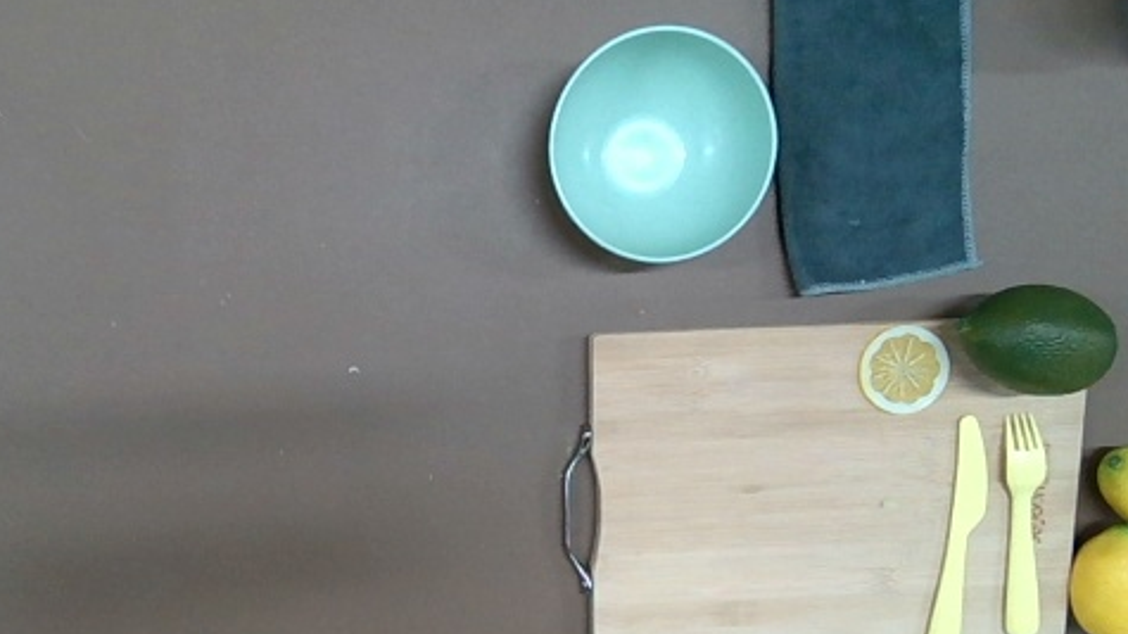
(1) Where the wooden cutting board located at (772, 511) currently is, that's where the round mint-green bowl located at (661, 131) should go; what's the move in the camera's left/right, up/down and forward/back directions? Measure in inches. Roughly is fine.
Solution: Right 3 inches, down 9 inches, forward 2 inches
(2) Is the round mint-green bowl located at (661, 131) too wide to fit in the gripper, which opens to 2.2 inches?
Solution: Yes
